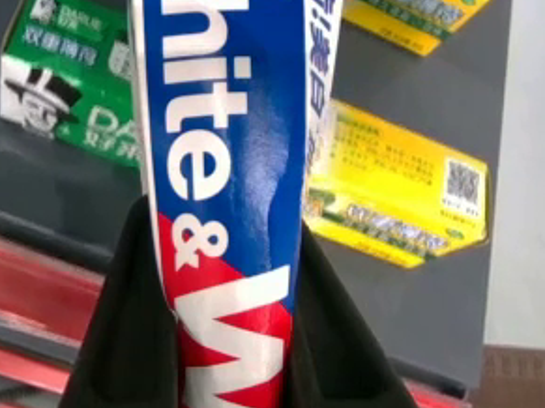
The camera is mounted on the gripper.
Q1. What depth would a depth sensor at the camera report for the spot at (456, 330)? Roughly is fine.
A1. 29 centimeters.

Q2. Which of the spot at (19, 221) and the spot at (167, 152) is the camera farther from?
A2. The spot at (19, 221).

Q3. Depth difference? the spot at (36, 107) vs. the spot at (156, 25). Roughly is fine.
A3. 14 centimeters.

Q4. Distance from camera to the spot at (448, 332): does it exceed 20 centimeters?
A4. Yes.

